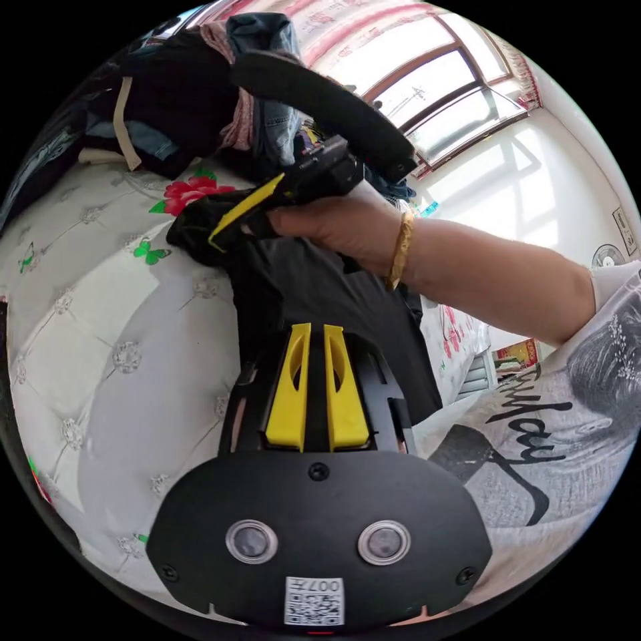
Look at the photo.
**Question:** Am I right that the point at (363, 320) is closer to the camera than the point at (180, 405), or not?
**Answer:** no

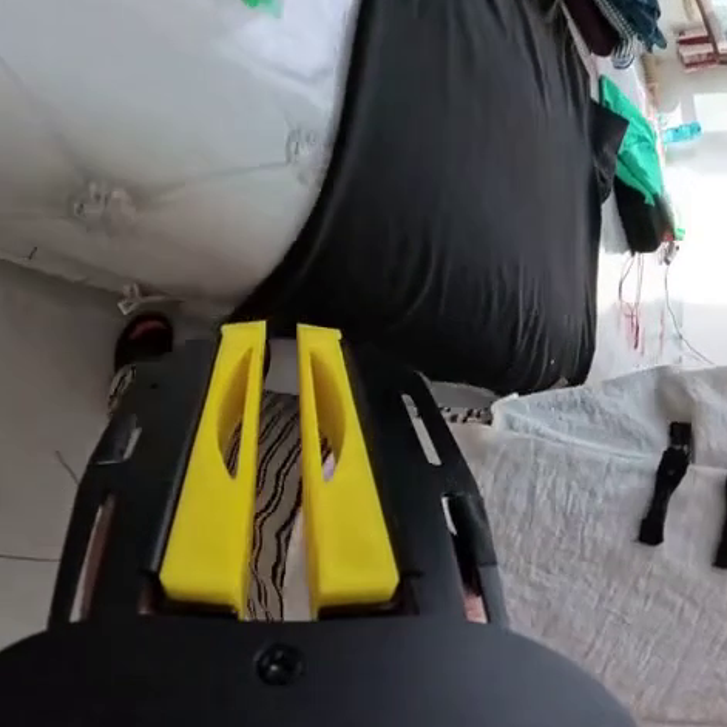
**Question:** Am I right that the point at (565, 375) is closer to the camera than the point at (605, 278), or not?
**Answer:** yes

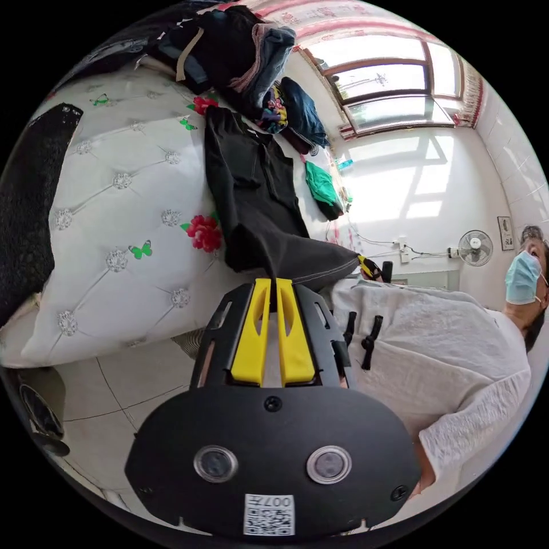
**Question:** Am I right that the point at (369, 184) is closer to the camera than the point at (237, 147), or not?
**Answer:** no

